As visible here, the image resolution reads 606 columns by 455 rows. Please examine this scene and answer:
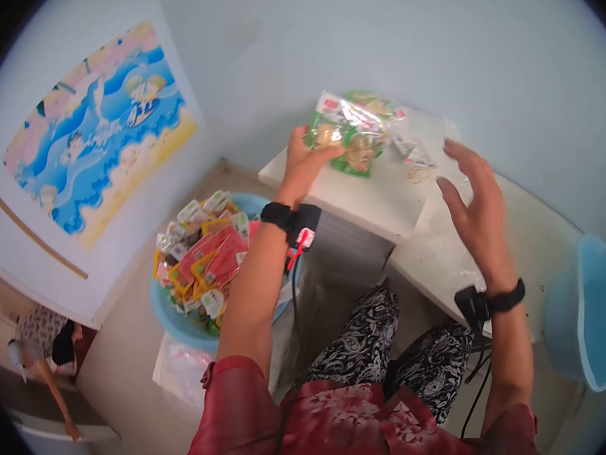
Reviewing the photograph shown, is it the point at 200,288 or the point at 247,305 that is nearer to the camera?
the point at 247,305

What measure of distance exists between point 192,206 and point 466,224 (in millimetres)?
687

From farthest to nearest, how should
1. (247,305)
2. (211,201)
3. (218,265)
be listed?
(211,201)
(218,265)
(247,305)

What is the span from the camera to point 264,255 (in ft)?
1.036

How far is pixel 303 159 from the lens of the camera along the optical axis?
1.241ft

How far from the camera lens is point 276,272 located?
0.328 m

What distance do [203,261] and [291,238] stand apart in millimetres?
323

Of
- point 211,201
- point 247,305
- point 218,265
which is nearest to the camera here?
point 247,305

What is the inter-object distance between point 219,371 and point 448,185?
0.353m

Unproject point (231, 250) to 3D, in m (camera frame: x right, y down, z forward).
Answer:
(-0.178, 0.056, 0.564)

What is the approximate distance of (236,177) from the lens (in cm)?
181.2

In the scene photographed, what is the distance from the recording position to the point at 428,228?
0.456m

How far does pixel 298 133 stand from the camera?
412 millimetres

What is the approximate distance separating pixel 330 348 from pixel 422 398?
27.7cm

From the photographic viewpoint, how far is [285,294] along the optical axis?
49.3 cm

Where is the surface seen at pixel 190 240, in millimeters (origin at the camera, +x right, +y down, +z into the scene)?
(-327, 37, 624)

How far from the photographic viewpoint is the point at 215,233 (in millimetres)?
593

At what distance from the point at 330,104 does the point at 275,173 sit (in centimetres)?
18.2

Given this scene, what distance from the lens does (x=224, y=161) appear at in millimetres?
1634

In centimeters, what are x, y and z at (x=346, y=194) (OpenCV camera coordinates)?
(7.8, -6.1, 41.6)

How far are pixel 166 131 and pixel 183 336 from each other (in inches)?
46.72

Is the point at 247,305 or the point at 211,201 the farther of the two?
the point at 211,201

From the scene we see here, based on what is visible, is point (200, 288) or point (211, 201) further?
point (211, 201)
